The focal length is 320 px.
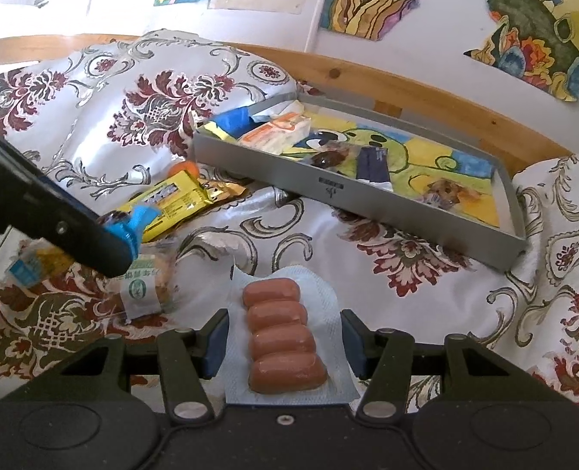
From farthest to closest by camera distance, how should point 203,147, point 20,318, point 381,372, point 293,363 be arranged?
point 203,147, point 20,318, point 293,363, point 381,372

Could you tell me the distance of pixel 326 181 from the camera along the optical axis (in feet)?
0.932

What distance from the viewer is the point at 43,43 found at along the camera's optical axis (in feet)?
1.300

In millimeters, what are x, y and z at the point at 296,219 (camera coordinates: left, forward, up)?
(-6, 281, 14)

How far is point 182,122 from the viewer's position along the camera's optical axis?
0.391 meters

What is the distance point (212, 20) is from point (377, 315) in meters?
0.783

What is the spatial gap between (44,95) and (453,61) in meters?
0.681

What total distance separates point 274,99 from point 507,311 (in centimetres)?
42.5

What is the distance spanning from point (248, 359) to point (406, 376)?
0.079m

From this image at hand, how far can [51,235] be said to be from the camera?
9.2 centimetres

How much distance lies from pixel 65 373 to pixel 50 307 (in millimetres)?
168

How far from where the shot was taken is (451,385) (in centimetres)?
6.0

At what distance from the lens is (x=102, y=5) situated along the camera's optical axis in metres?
0.820

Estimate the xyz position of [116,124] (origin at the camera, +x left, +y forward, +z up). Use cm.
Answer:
(22.0, 35.1, 14.2)

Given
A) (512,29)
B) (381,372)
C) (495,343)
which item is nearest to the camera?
(381,372)

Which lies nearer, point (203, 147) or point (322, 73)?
point (203, 147)

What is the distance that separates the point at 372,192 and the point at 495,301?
0.139 meters

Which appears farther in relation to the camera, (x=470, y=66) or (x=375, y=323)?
(x=470, y=66)

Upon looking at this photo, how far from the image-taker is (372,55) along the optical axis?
538 mm

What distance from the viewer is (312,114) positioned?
493 mm

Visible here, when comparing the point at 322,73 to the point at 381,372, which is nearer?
the point at 381,372

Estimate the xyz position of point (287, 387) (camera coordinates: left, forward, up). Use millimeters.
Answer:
(1, 120, -61)

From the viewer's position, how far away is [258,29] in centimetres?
61.8
